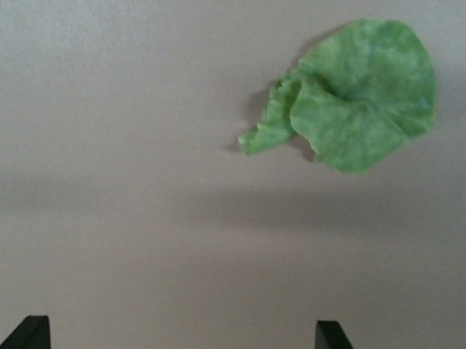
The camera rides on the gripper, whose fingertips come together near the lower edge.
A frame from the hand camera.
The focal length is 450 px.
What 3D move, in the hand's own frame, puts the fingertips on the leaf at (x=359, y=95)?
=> right: 12.0 centimeters, then up: 10.3 centimeters, then forward: 18.0 centimeters
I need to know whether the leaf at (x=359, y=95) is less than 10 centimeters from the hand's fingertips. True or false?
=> false
